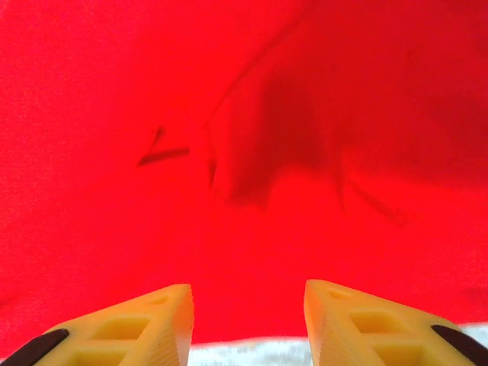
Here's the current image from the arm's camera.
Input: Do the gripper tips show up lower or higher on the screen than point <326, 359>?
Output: Higher.
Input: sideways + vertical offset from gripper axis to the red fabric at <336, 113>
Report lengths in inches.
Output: Right: 1.7 in / up: 1.6 in.
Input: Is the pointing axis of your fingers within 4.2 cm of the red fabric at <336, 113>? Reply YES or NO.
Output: NO.
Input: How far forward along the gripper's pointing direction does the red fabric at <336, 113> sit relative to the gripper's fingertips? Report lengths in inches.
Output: 2.8 in.
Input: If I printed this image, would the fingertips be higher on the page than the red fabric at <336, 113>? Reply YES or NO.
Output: NO.
